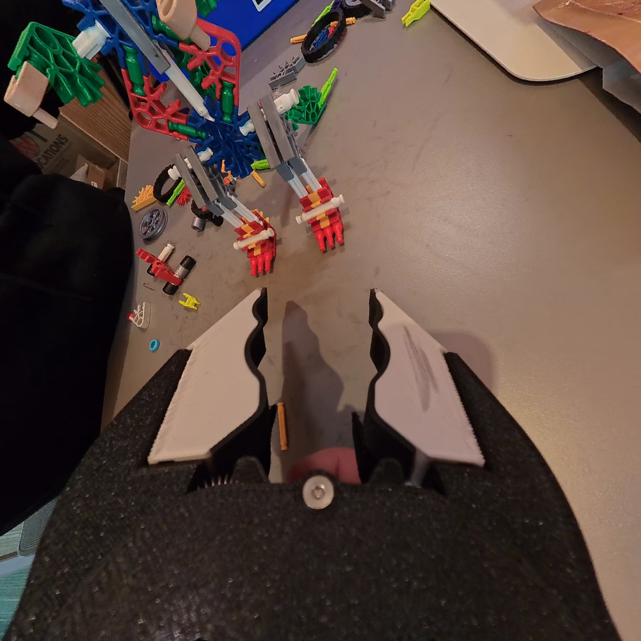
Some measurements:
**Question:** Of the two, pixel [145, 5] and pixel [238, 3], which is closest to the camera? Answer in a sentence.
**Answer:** It's pixel [145, 5].

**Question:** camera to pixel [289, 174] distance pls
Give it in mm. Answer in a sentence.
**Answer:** That's 152 mm.

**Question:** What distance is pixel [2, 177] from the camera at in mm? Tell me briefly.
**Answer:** Roughly 220 mm.

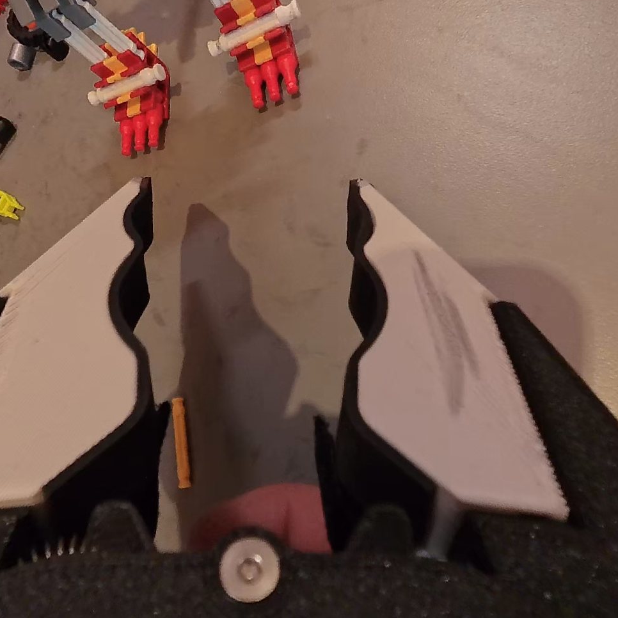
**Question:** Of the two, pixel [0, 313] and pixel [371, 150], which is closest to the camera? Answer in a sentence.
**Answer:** It's pixel [0, 313].

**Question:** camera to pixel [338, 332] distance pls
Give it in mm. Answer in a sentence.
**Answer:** That's 152 mm.

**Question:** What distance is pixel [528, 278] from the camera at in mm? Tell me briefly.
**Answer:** Roughly 137 mm.

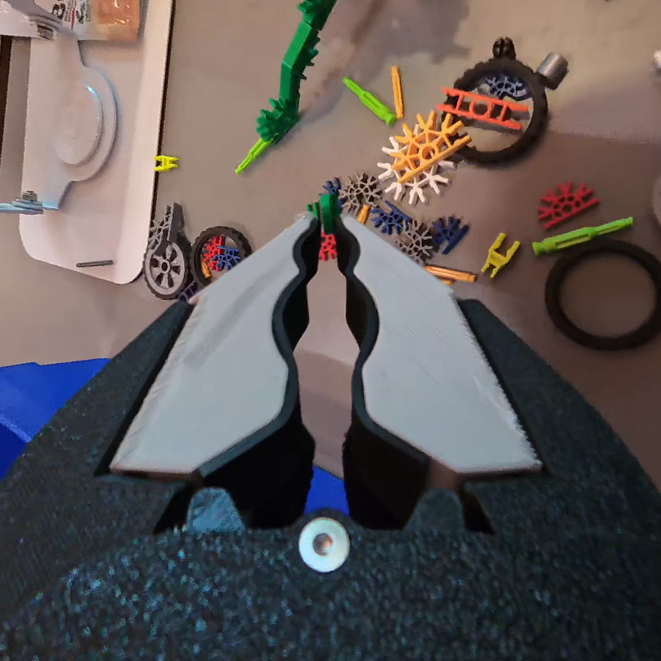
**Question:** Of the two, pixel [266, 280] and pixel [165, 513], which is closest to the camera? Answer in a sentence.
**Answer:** It's pixel [165, 513].

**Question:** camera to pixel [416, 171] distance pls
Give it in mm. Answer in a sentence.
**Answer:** That's 195 mm.

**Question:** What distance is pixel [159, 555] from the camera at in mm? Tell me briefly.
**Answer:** Roughly 55 mm.

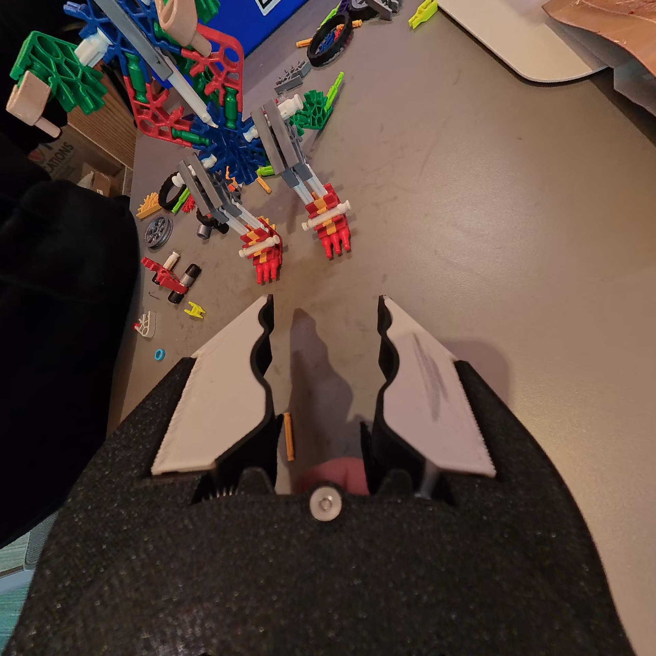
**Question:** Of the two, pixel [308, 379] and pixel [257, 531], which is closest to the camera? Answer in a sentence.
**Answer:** It's pixel [257, 531].

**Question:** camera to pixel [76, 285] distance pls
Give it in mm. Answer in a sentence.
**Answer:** That's 238 mm.

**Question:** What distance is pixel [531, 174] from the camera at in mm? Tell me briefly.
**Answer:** Roughly 139 mm.

